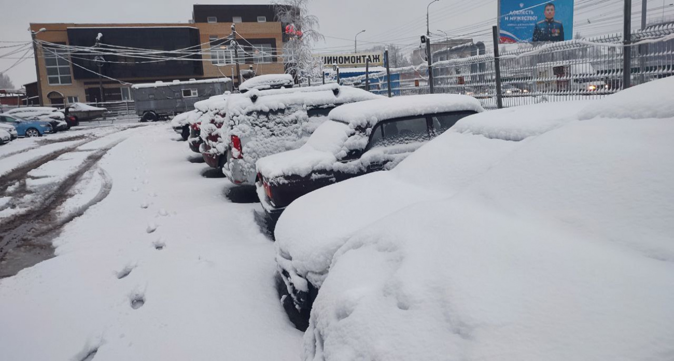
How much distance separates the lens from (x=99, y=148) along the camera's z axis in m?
18.2

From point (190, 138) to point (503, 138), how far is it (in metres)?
10.7

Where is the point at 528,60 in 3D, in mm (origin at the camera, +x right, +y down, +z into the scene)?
(3411, -2128, 8117)

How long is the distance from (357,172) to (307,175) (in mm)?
604

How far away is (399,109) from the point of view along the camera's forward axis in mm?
5453

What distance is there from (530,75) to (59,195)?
9.43 metres

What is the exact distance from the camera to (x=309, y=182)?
5.41 metres

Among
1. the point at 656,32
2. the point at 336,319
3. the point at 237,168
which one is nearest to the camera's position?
the point at 336,319

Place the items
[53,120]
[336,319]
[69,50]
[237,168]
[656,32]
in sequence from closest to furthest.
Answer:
[336,319] < [656,32] < [237,168] < [53,120] < [69,50]

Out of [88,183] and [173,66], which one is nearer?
[88,183]

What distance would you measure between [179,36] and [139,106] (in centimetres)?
1548

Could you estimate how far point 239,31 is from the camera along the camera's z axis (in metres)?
54.2

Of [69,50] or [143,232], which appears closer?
[143,232]

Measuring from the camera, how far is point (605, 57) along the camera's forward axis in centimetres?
668

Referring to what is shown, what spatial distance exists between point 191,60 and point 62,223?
4597 centimetres

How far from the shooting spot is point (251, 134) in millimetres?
7102

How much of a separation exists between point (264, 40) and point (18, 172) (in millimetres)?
45984

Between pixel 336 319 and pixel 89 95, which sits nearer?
pixel 336 319

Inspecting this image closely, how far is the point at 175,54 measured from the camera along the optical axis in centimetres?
4931

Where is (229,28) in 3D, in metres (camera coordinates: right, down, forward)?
(-12.76, -17.98, 54.06)

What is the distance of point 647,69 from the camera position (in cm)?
611

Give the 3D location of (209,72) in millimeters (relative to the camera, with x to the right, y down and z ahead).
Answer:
(-14734, -12403, 52562)

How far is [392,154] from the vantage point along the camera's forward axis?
5.55 meters
